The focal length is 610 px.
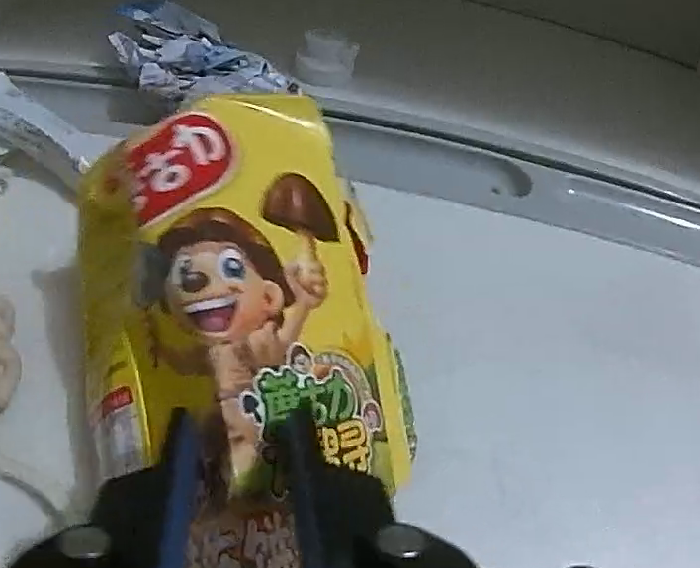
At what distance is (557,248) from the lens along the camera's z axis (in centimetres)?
23.9

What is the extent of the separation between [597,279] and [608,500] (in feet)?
0.302

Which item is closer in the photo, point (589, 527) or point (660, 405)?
point (589, 527)

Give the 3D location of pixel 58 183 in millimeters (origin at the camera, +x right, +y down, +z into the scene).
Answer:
(-120, -43, 229)

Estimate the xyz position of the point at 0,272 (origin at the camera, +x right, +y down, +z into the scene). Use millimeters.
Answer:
(-128, -4, 197)

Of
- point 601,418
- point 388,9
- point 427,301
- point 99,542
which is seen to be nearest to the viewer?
point 99,542

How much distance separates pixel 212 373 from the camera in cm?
11.6

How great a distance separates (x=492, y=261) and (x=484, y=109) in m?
0.103

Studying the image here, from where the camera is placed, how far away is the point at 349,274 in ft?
0.463

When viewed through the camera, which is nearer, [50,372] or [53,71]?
[50,372]

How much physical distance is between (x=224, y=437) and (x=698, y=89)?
40.3 centimetres

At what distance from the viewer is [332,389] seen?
0.126 meters

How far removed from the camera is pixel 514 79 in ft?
1.049

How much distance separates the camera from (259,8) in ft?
1.120

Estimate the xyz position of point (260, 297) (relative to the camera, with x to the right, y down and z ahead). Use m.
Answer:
(-0.019, 0.003, 0.125)

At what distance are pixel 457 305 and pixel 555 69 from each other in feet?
0.660

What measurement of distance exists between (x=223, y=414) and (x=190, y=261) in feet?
0.109

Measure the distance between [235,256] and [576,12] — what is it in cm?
35.5

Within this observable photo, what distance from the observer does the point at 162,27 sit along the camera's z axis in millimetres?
261

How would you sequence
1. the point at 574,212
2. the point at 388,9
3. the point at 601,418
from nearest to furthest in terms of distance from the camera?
the point at 601,418
the point at 574,212
the point at 388,9

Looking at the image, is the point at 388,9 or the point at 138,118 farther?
the point at 388,9

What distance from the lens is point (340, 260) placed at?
0.141 meters

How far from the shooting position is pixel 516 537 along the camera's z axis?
16.3 centimetres
